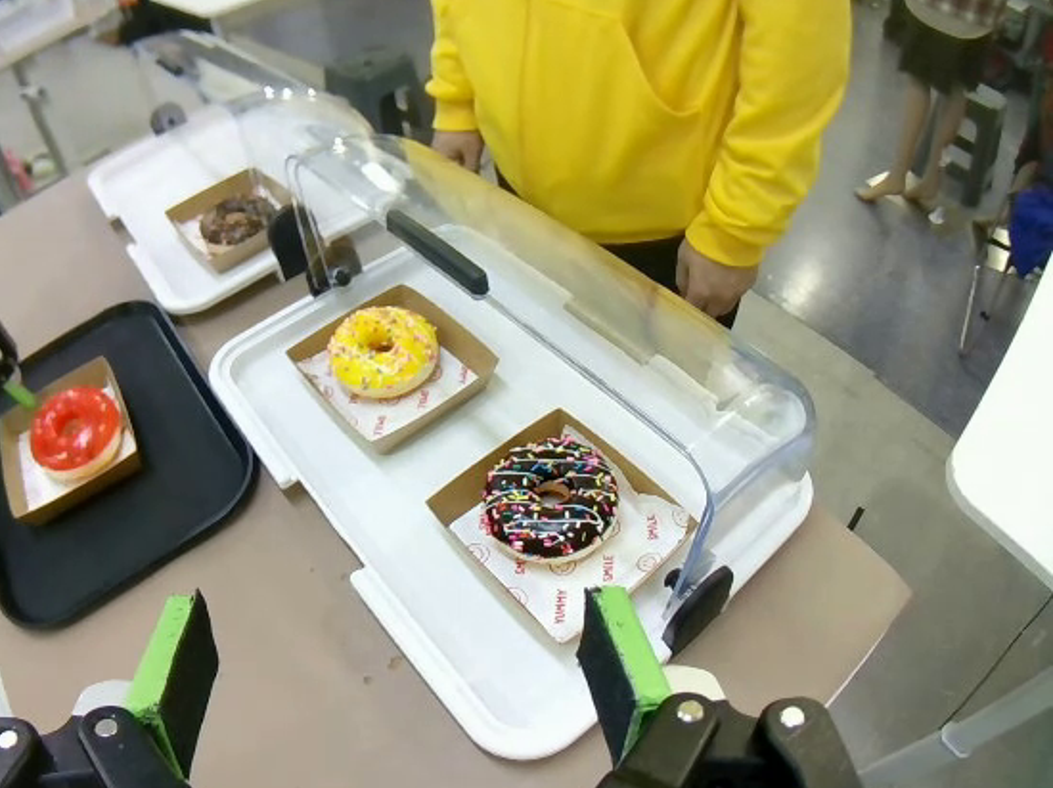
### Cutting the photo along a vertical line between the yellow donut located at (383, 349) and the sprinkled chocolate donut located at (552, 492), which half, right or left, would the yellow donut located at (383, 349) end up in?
left

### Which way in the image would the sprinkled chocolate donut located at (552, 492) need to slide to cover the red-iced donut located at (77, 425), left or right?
left

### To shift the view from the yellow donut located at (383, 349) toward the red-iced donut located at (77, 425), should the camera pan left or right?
left

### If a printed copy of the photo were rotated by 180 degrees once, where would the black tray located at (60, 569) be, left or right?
right

